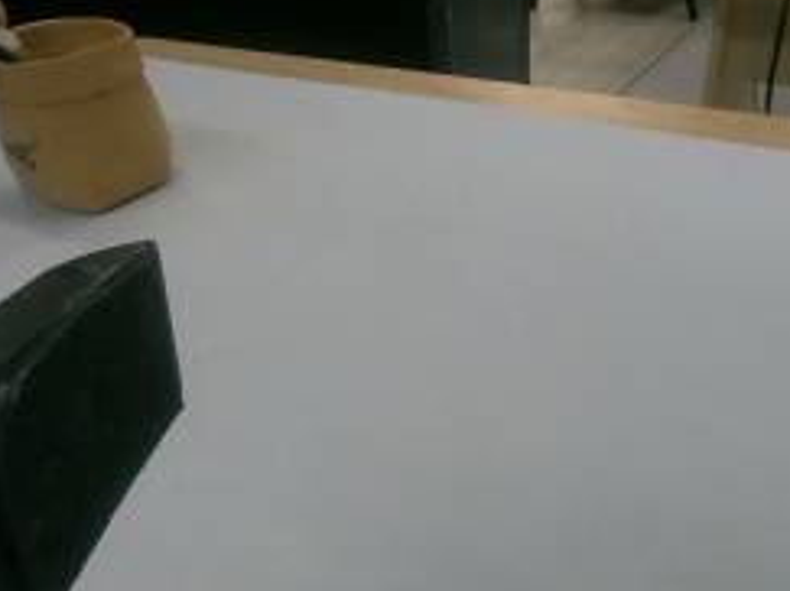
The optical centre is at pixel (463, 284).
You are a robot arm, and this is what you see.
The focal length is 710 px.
**Camera-frame coordinates of the tan cup (x right, y down, z forward), in m?**
(-0.179, -0.085, 0.320)

